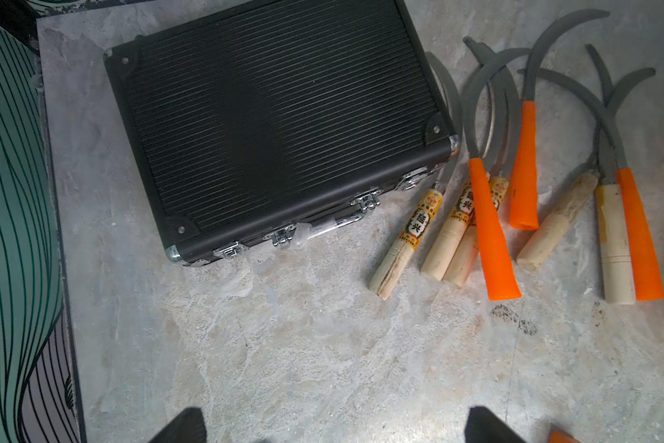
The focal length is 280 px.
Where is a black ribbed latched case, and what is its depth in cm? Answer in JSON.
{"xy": [282, 107], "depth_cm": 26.9}
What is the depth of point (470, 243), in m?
0.306
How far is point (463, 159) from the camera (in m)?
0.337
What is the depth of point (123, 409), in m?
0.302
